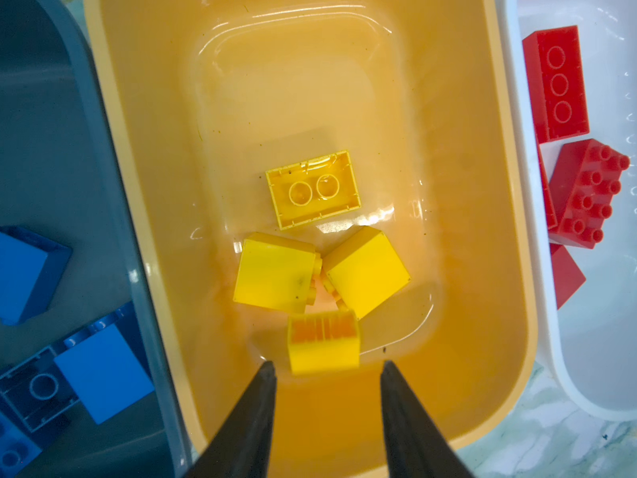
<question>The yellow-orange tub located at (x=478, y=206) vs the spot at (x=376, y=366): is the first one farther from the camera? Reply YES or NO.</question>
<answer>NO</answer>
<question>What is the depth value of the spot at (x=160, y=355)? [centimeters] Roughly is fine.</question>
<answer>11</answer>
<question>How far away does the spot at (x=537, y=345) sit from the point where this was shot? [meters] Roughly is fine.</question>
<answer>0.14</answer>
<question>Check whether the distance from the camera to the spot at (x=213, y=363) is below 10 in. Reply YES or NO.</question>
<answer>YES</answer>
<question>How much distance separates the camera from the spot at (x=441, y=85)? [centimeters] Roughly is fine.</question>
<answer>15</answer>
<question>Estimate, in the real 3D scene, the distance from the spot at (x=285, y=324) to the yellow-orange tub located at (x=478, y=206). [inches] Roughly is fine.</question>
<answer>5</answer>
